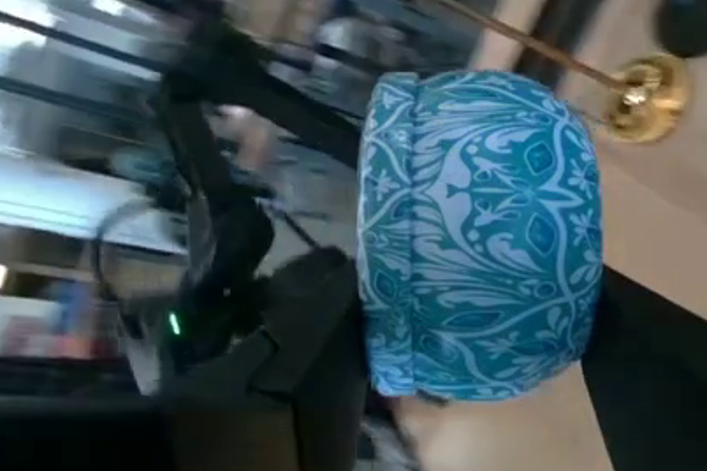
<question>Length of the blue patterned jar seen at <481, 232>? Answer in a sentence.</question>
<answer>The length of the blue patterned jar seen at <481, 232> is about 2.2 inches.</answer>
